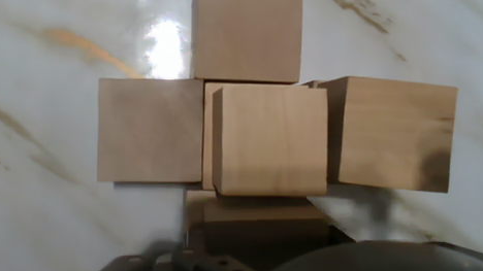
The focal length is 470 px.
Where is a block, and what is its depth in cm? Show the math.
Position in the image: (247, 7)
Opposite edges: (193, 27), (300, 31)
Size in the image = √((300 - 193)² + (31 - 27)²) = 107 px
Actual size ≈ 5.9 cm
Distance = focal length × actual size / size in the image = 470 × 5.9 / 107 = 25.9 cm
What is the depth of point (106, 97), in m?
0.257
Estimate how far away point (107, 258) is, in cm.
31.7
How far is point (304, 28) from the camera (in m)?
0.319
